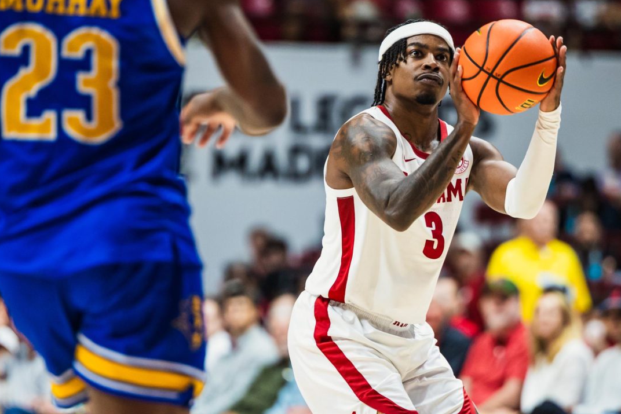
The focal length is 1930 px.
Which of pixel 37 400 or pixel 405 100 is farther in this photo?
pixel 37 400

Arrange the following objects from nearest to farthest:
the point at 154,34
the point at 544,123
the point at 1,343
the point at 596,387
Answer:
the point at 154,34, the point at 544,123, the point at 596,387, the point at 1,343

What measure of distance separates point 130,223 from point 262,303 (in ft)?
50.5

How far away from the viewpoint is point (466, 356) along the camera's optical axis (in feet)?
47.5

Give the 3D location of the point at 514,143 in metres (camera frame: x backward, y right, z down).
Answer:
(-26.35, 2.79, -0.87)

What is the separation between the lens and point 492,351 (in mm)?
14646

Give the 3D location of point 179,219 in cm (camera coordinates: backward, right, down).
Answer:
(-511, -35, 3)

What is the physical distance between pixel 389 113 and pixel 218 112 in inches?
81.2

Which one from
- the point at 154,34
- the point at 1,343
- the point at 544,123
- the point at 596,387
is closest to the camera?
the point at 154,34

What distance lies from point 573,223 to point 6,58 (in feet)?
60.5

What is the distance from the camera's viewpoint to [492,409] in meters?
14.1

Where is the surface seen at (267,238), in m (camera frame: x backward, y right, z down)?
(-23.26, -0.52, 0.38)

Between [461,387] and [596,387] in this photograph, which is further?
[596,387]

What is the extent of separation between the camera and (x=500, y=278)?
54.8 feet

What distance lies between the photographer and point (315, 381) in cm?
766

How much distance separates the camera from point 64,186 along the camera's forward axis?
4930 millimetres

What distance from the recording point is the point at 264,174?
85.7ft

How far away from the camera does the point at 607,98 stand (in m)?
27.5

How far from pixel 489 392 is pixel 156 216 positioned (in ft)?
32.0

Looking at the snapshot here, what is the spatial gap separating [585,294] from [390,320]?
1064 centimetres

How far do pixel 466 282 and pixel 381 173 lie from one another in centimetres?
1206

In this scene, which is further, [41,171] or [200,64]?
[200,64]

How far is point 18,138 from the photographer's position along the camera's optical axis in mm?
4954
